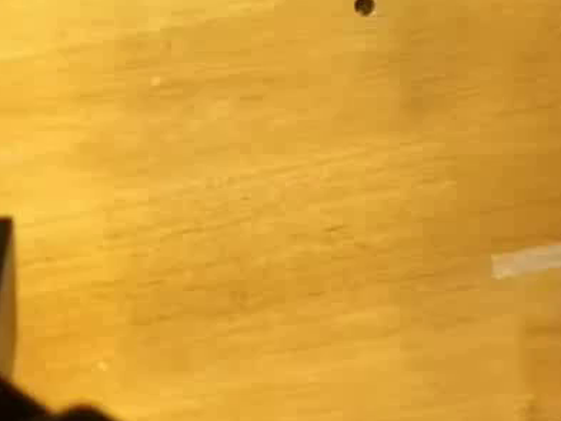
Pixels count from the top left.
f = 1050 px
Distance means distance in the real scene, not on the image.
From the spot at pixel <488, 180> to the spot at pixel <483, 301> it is 7 centimetres.
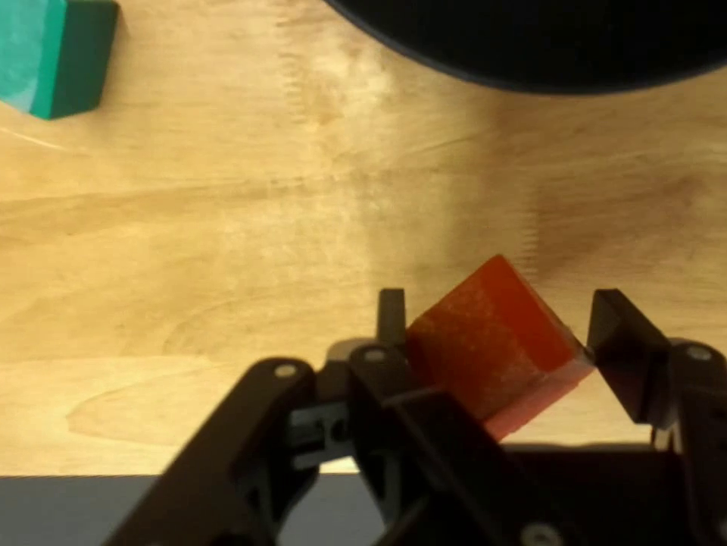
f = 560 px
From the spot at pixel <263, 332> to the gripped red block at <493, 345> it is 13 centimetres.
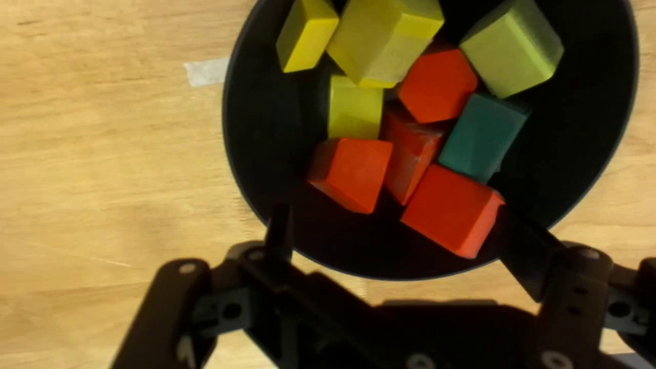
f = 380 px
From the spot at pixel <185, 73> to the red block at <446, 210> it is 16 centimetres.
